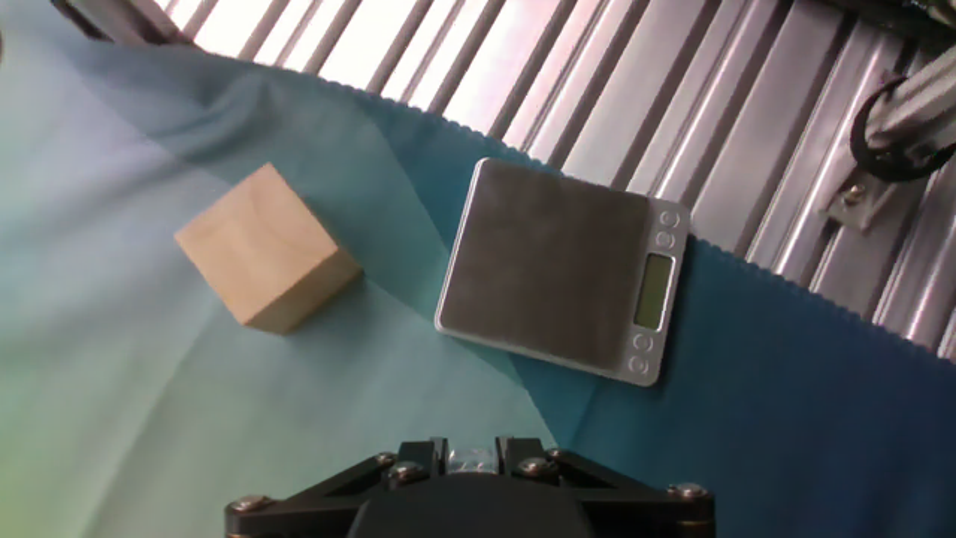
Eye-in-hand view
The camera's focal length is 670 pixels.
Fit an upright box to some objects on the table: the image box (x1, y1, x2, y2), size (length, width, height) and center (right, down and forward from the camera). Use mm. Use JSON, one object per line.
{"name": "wooden cube", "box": [175, 164, 361, 333], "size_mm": [65, 60, 59], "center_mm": [-107, -5, 365]}

